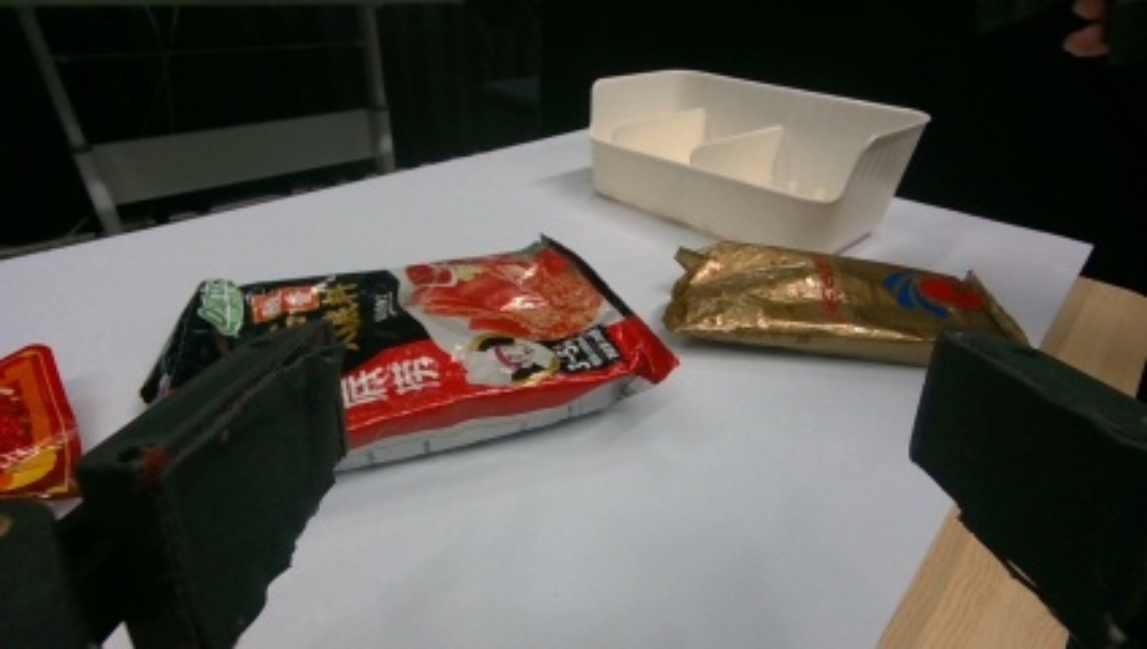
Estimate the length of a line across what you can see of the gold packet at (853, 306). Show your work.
Physical size ≈ 18.7 cm
Edge pixels: (672, 286), (1019, 326)
Size in the image = sqrt((1019 - 672)^2 + (326 - 286)^2) = 349 px
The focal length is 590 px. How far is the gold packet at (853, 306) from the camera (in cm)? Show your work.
Depth = focal length * physical size / size in the image = 590 * 18.7 / 349 = 31.6 cm
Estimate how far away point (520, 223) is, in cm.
46.2
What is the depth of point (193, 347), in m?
0.259
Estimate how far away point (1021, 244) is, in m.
0.462
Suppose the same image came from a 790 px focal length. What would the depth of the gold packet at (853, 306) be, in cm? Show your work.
Depth = focal length * physical size / size in the image = 790 * 18.7 / 349 = 42.3 cm
